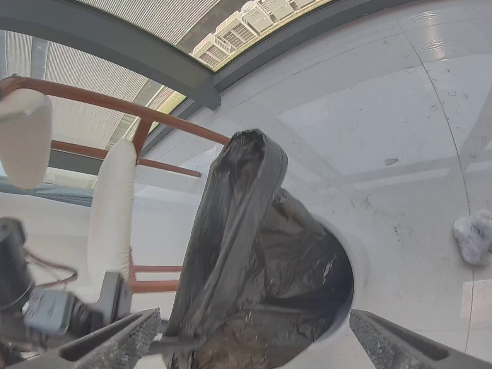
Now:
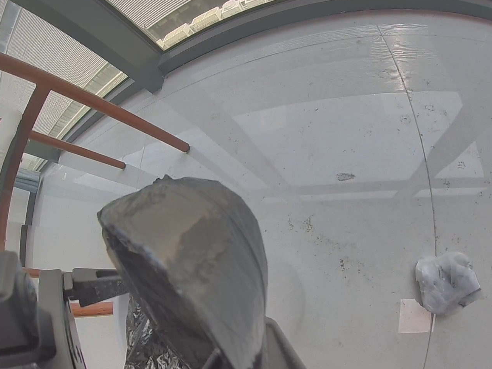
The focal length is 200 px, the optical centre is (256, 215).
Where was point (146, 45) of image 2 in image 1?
[198, 69]
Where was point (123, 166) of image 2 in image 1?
[199, 175]
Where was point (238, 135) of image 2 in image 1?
[299, 139]
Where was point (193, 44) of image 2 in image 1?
[241, 64]
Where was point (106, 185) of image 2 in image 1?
[182, 197]
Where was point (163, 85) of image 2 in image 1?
[221, 102]
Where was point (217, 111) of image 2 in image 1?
[277, 120]
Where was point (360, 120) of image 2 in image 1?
[396, 113]
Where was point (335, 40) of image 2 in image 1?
[364, 43]
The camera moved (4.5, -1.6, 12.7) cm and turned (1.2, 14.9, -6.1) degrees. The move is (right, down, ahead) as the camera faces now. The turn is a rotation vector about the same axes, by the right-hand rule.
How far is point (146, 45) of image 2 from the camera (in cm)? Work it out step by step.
Same point in image 1: (198, 69)
Lens distortion: too large to triangulate
Depth ~ 56.1 cm
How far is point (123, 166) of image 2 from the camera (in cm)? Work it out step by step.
Same point in image 1: (199, 175)
Lens distortion: too large to triangulate
Depth ~ 65.4 cm
